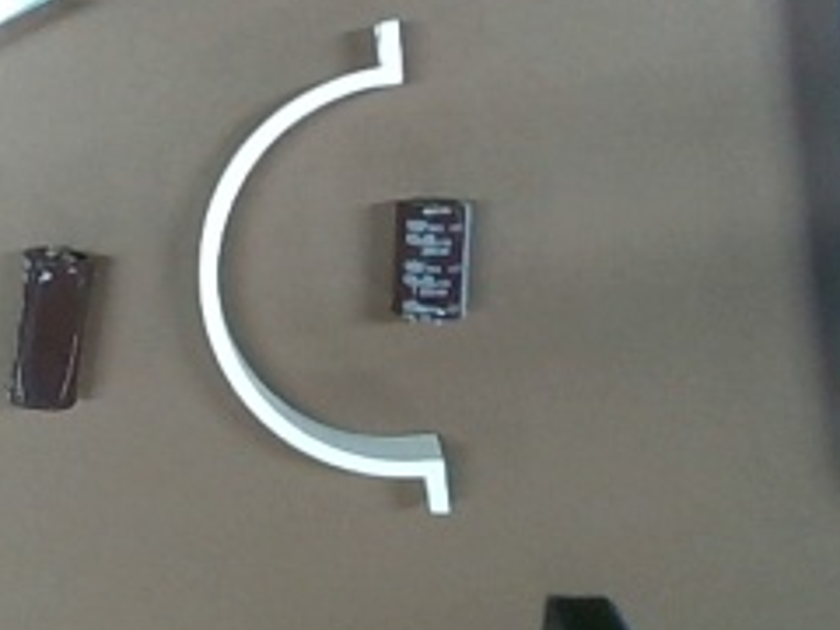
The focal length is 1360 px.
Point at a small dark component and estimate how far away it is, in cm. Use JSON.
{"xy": [57, 274], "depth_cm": 54.0}
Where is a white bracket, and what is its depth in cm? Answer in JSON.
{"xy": [376, 456], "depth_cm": 54.9}
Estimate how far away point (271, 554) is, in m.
0.57
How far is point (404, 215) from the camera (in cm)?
53.8
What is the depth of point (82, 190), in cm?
56.2
